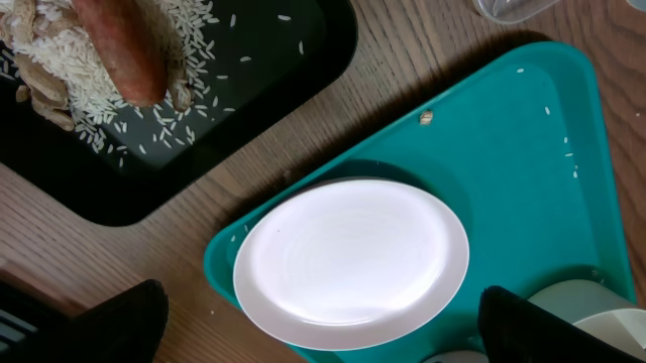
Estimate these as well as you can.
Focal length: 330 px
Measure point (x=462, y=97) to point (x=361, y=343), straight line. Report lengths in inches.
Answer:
9.2 inches or so.
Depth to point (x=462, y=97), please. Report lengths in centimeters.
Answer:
The depth is 21.5 centimeters.
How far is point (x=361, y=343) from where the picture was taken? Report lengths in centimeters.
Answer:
30.8 centimeters or so.
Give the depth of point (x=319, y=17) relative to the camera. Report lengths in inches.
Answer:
It's roughly 7.2 inches from the lens.
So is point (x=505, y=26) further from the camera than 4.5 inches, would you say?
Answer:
yes
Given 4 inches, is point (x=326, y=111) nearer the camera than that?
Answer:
no
